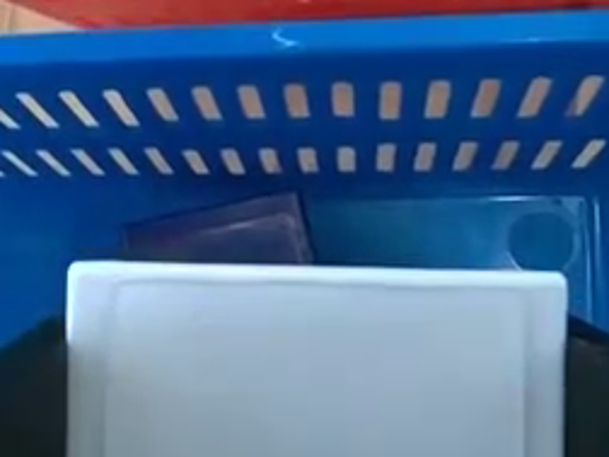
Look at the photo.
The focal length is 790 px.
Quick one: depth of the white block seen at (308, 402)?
~9.4 cm
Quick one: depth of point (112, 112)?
~12.1 cm
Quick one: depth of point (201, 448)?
~9.3 cm
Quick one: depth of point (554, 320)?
~9.7 cm
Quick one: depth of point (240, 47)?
~10.3 cm
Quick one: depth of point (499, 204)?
~15.3 cm
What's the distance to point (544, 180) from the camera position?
~15.0 cm
